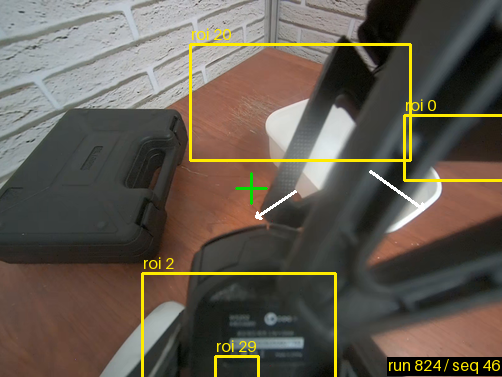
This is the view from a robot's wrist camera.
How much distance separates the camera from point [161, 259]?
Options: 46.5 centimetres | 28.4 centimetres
28.4 centimetres
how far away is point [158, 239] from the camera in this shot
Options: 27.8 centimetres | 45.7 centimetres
27.8 centimetres
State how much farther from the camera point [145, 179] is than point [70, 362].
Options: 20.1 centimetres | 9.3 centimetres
9.3 centimetres
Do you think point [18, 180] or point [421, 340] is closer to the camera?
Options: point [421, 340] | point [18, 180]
point [421, 340]
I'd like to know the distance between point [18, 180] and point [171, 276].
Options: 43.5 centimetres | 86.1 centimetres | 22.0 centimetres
22.0 centimetres
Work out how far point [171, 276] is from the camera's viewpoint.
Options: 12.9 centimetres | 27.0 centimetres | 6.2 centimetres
27.0 centimetres
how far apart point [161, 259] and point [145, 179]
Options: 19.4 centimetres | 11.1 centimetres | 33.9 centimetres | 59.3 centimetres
11.1 centimetres
